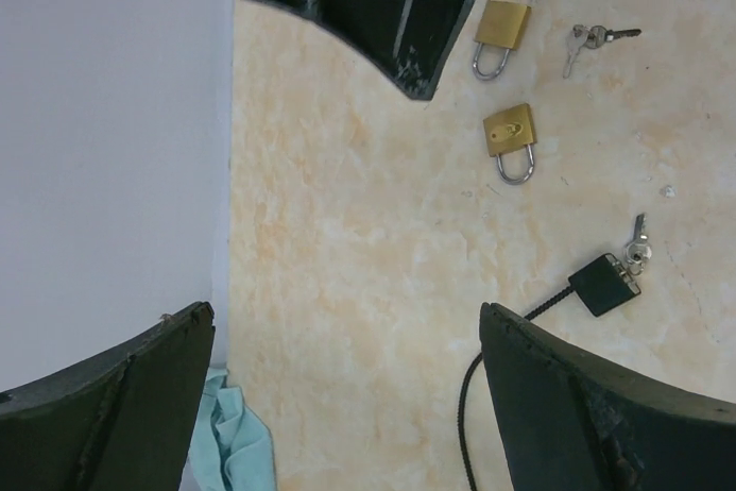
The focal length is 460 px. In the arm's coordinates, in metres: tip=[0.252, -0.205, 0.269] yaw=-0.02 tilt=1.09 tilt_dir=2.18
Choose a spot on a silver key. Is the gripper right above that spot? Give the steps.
Silver key: pixel (639, 252)
Spot straight below the gripper: (608, 270)
Gap right in the picture ≈ 0.013 m
Gap up in the picture ≈ 0.011 m
Picture right, in the arm's axes = (cos(yaw), sin(yaw)) = (cos(-0.02), sin(-0.02)) = (1.000, -0.020)
Picture up, in the arm's axes = (-sin(yaw), cos(yaw)) = (0.020, 1.000)
Move = gap right × picture right + gap up × picture up = 0.013 × (1.000, -0.020) + 0.011 × (0.020, 1.000) = (0.013, 0.011) m
New position = tip + move = (0.252, -0.205) + (0.013, 0.011) = (0.265, -0.194) m
Length of the move = √(0.013² + 0.011²) = 0.017 m
Lined up (within 0.02 m)? 0.017 < 0.02, so yes
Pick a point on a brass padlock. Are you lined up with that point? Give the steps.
Brass padlock: pixel (492, 36)
Spot straight below the gripper: (608, 270)
Gap right in the picture ≈ -0.090 m
Gap up in the picture ≈ 0.177 m
Picture right, in the arm's axes = (cos(yaw), sin(yaw)) = (cos(-0.02), sin(-0.02)) = (1.000, -0.020)
Picture up, in the arm's axes = (-sin(yaw), cos(yaw)) = (0.020, 1.000)
Move = gap right × picture right + gap up × picture up = -0.090 × (1.000, -0.020) + 0.177 × (0.020, 1.000) = (-0.086, 0.179) m
New position = tip + move = (0.252, -0.205) + (-0.086, 0.179) = (0.166, -0.026) m
Length of the move = √((-0.086)² + 0.179²) = 0.199 m
Lined up (within 0.02 m)? 0.199 ≥ 0.02, so no
